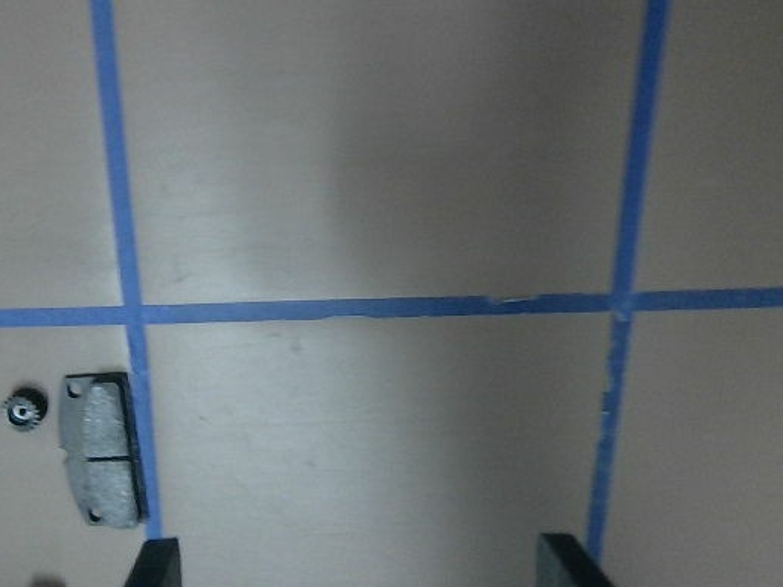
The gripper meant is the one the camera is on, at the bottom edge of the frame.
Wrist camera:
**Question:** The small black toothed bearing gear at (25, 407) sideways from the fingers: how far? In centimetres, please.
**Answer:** left by 15.8 cm

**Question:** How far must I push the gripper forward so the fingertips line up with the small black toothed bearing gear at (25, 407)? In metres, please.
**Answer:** 0.205 m

